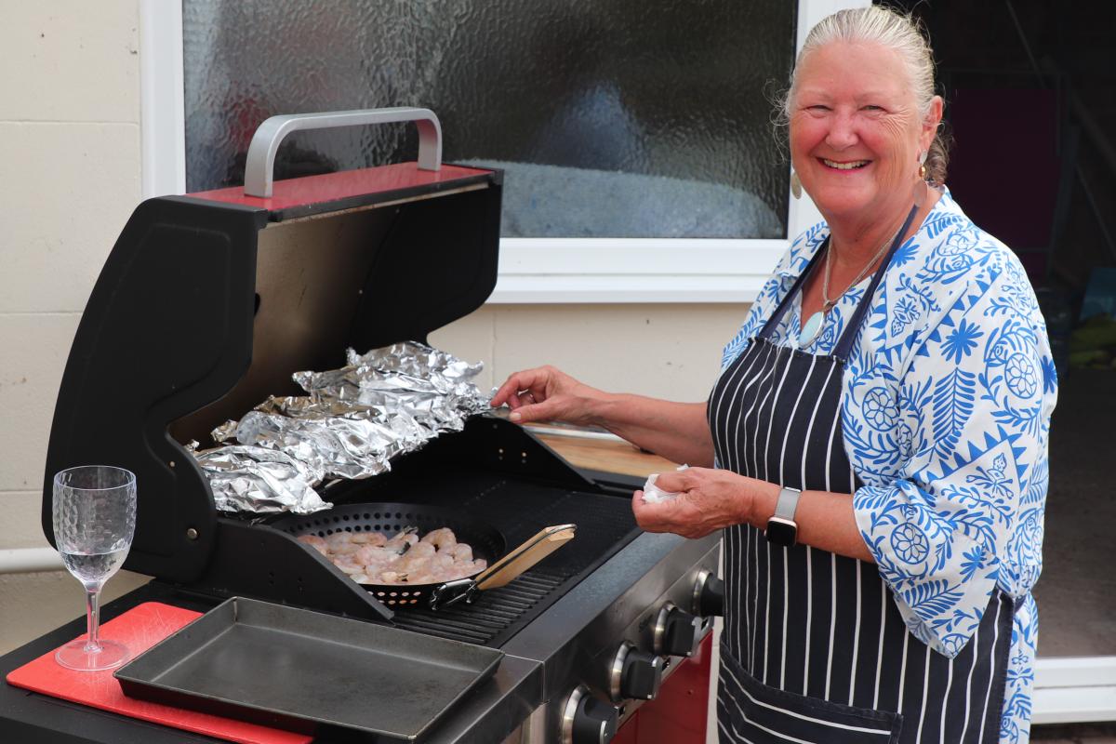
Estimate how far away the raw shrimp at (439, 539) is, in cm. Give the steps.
Opposite edges: (423, 536), (452, 551)
Real span ≈ 4.7 cm
Span in the image = sqrt((452 - 423)^2 + (551 - 536)^2) = 33 px
Focal length ≈ 1190 px
Distance from the camera = focal length * real span / span in the image = 1190 * 4.7 / 33 = 169.5 cm
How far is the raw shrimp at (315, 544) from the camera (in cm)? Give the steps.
Opposite edges: (298, 536), (327, 553)
Real span ≈ 4.8 cm
Span in the image = sqrt((327 - 298)^2 + (553 - 536)^2) = 34 px
Distance from the camera = focal length * real span / span in the image = 1190 * 4.8 / 34 = 168.0 cm
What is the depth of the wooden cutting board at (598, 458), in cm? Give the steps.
Opposite edges: (546, 445), (674, 464)
Real span ≈ 23.8 cm
Span in the image = sqrt((674 - 546)^2 + (464 - 445)^2) = 129 px
Distance from the camera = focal length * real span / span in the image = 1190 * 23.8 / 129 = 219.6 cm
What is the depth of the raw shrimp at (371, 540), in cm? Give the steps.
Opposite edges: (350, 538), (386, 541)
Real span ≈ 5.2 cm
Span in the image = sqrt((386 - 350)^2 + (541 - 538)^2) = 36 px
Distance from the camera = focal length * real span / span in the image = 1190 * 5.2 / 36 = 171.9 cm
